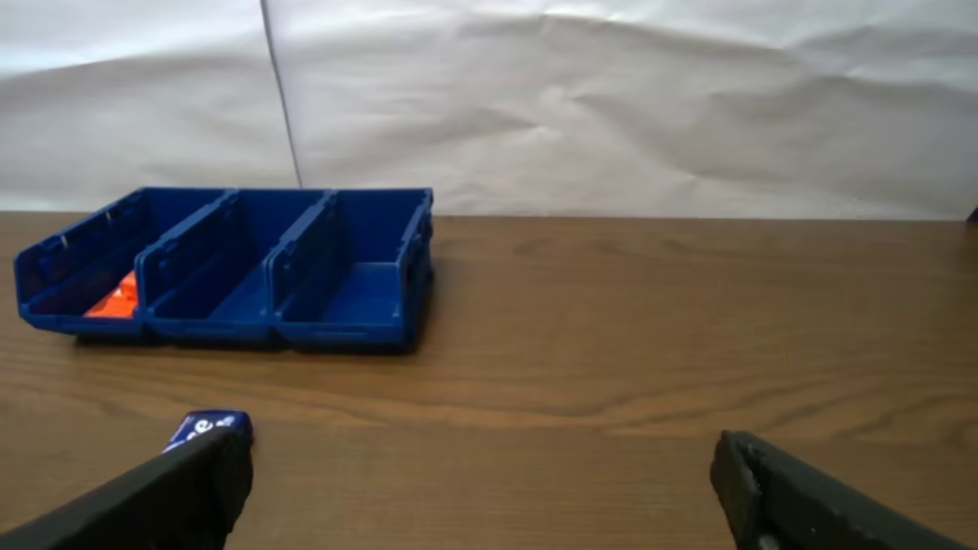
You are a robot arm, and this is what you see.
1. Report the depth value at the blue three-compartment tray at [294, 266]. Give it in cm.
38.2
2. How far is the blue three-compartment tray at [294, 266] displaced sideways from the gripper fingers in cm?
left: 15.2
